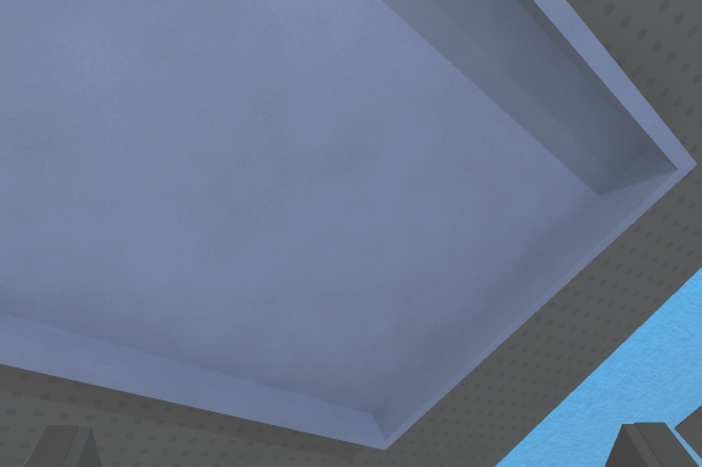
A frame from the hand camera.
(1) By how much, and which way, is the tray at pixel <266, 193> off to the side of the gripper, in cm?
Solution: left 1.9 cm
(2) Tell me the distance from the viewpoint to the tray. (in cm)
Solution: about 17.7 cm
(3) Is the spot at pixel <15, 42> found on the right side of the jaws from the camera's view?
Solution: no
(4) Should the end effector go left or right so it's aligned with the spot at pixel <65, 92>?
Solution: left
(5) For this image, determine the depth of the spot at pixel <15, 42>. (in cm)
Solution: about 13.1 cm
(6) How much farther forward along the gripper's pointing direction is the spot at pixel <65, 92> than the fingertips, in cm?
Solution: about 7.2 cm
